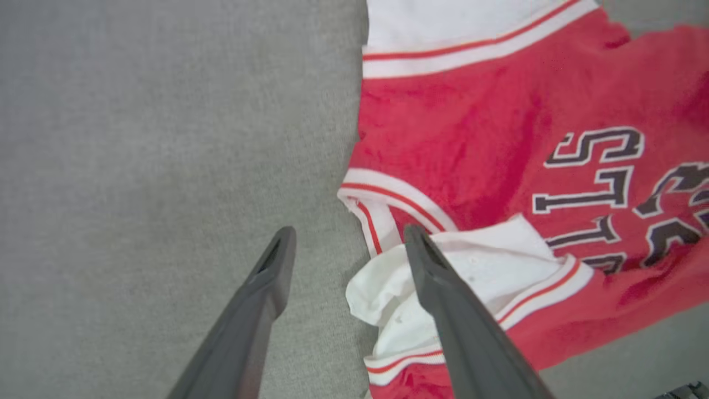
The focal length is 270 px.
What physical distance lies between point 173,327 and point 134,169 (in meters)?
0.120

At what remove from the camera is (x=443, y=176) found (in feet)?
0.635

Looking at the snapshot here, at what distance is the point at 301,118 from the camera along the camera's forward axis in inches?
7.76

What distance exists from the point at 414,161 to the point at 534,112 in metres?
0.096

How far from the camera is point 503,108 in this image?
19.6cm

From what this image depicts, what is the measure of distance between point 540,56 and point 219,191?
0.258 m

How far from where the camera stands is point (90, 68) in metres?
0.215

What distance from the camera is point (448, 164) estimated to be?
19.4 cm

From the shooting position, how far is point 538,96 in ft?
0.641

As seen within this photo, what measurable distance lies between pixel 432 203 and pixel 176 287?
0.193 metres

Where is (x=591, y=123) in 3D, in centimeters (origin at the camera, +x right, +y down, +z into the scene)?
(17.5, -4.8, 19.3)

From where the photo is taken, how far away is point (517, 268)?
0.573 feet

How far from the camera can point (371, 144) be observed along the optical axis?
193 mm

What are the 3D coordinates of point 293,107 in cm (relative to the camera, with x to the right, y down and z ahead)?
(-4.4, -6.0, 19.8)

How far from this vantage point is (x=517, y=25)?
0.200 meters

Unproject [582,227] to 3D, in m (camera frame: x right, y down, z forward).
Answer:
(0.165, 0.028, 0.189)

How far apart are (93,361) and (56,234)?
104mm

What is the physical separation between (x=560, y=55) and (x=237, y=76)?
0.244 meters
